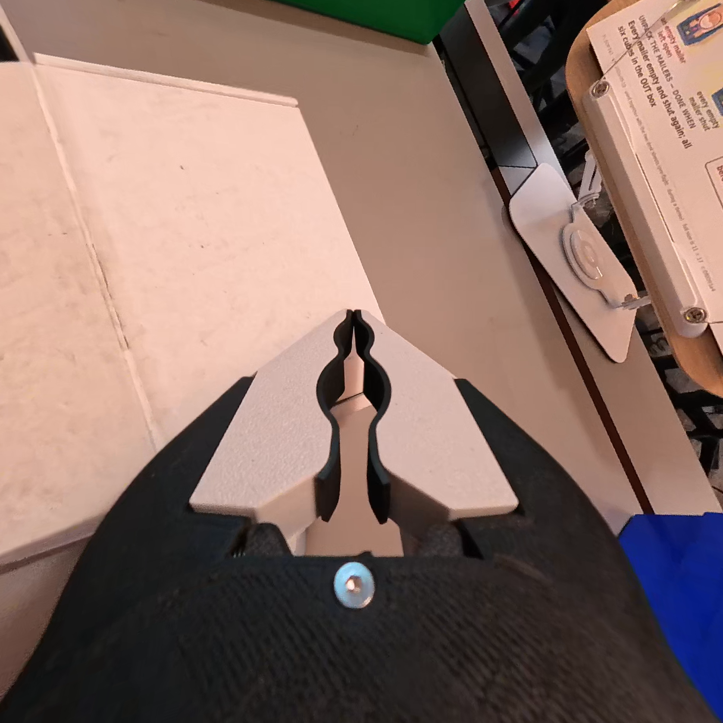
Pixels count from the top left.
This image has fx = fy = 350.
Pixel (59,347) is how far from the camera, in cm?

10.1 cm

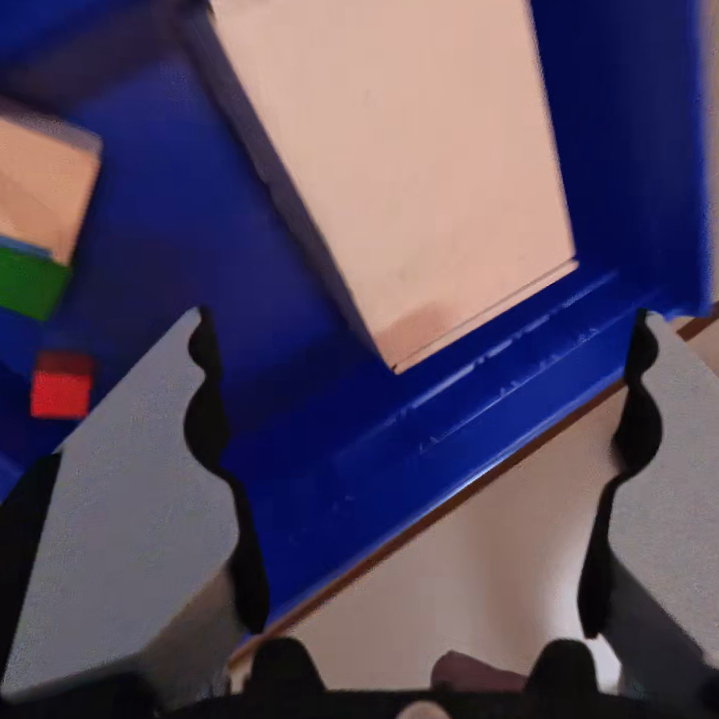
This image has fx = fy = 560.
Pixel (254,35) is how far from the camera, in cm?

17.3 cm

